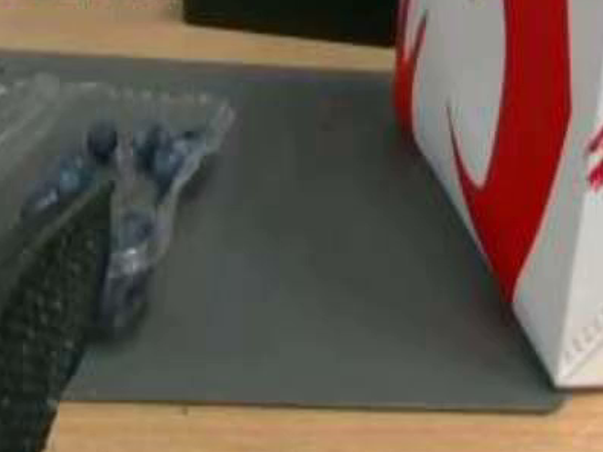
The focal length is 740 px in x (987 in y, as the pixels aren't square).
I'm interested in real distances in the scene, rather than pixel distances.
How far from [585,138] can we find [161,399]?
6.57 inches

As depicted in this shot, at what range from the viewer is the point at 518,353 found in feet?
0.966

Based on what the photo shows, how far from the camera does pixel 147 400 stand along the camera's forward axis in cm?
27.5

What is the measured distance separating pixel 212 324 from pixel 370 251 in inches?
3.68

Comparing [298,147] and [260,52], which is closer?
[298,147]

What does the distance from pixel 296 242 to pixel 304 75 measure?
0.260 metres

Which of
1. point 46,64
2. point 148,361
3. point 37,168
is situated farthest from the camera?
point 46,64

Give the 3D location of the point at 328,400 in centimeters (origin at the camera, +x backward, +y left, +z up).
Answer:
(-27.3, -1.0, -4.8)

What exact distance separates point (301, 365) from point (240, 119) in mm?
255

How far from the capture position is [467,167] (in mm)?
353

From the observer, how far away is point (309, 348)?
0.991 ft

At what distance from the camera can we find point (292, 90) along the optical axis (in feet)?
1.932

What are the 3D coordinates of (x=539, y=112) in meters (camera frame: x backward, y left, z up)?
(-0.278, -0.092, 0.033)

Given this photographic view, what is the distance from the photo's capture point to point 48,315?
0.324 ft

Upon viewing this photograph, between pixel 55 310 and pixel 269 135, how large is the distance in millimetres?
408

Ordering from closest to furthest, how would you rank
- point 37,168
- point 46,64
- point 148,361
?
point 148,361, point 37,168, point 46,64

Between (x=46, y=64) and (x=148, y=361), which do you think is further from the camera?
(x=46, y=64)

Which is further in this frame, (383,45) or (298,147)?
(383,45)

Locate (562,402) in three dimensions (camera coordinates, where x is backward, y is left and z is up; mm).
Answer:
(-267, -95, -49)

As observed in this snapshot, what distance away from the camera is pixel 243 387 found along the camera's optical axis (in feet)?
0.924

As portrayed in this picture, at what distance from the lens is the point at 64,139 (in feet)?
1.573

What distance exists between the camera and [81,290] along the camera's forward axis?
0.108 m

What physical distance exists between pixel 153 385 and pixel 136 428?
2.1 cm
